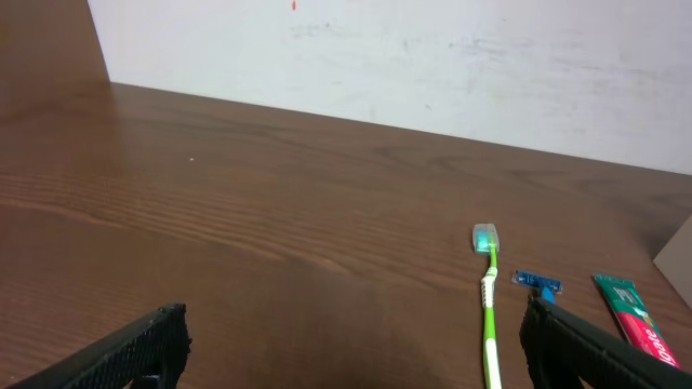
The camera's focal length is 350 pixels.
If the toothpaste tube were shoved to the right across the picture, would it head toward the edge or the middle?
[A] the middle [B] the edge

B

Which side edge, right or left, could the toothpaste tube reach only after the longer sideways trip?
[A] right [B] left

B

